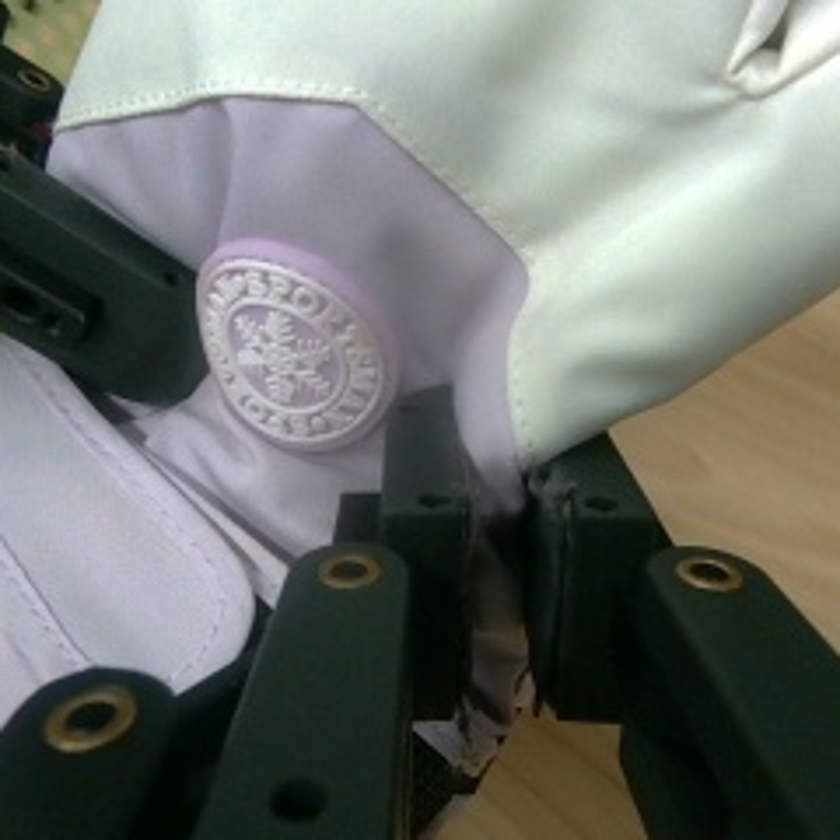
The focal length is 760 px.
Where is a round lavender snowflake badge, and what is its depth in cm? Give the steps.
Position in the image: (295, 348)
Opposite edges: (203, 277), (370, 426)
Apparent span = √((370 - 203)² + (426 - 277)²) = 224 px
True span ≈ 2.7 cm
Depth = focal length × true span / apparent span = 760 × 2.7 / 224 = 9.2 cm
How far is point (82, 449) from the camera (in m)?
0.107
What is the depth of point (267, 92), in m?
0.077
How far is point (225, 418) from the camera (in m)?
0.101
